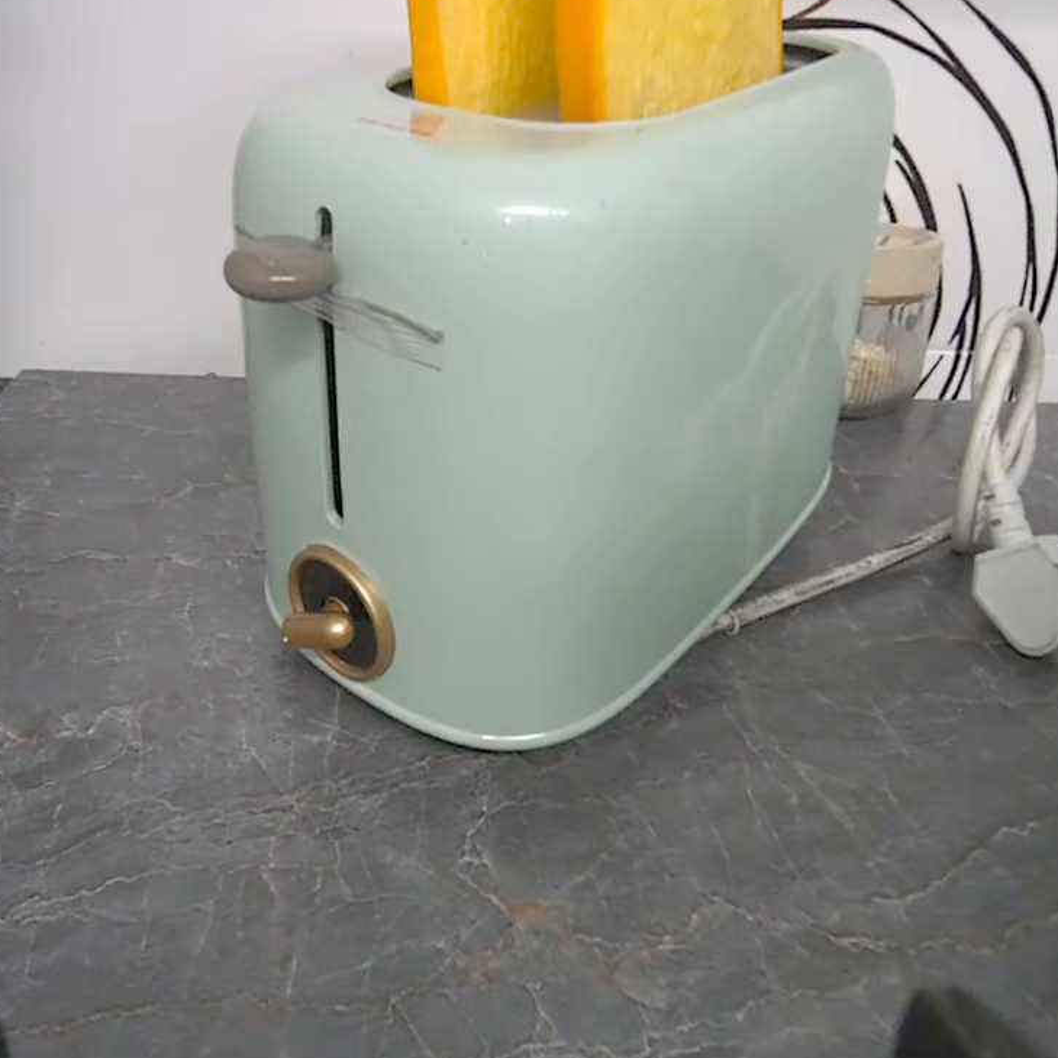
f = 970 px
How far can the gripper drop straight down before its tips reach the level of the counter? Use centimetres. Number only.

12.9

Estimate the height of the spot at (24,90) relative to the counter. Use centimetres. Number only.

11.7

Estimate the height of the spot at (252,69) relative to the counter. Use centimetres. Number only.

12.9

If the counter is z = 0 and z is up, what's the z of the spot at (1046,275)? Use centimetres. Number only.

4.2

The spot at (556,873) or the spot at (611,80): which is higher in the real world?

spot at (611,80)

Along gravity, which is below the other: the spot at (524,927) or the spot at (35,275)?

spot at (524,927)

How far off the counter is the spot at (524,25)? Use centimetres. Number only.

17.7

